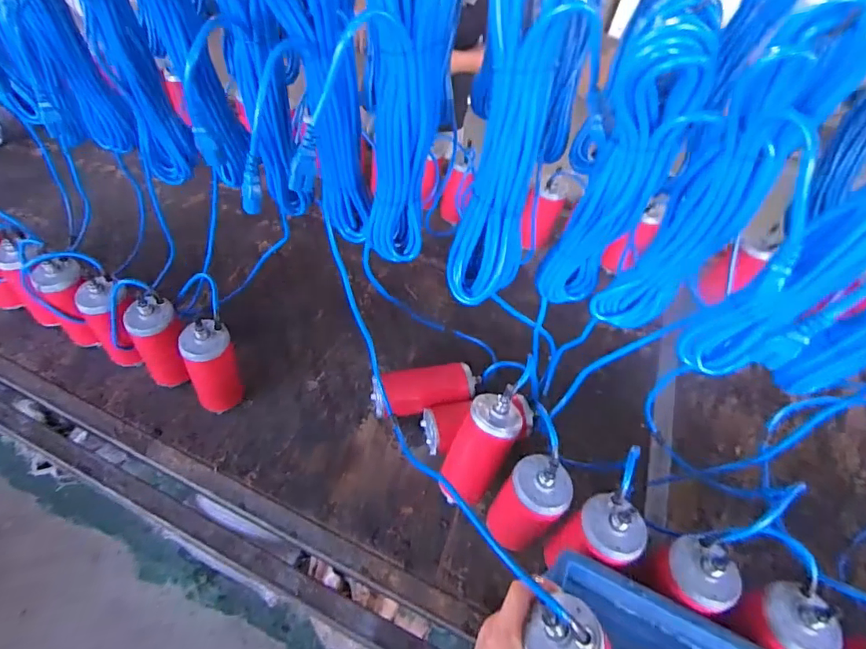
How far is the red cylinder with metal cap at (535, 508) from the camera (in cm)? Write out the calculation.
Edge pixels: (493, 536), (562, 466)
Actual size ~ 13.8 cm
Apparent size = sqrt((562 - 493)**2 + (536 - 466)**2) = 98 px
Focal length ~ 480 px
Depth = focal length * actual size / apparent size = 480 * 13.8 / 98 = 67.6 cm
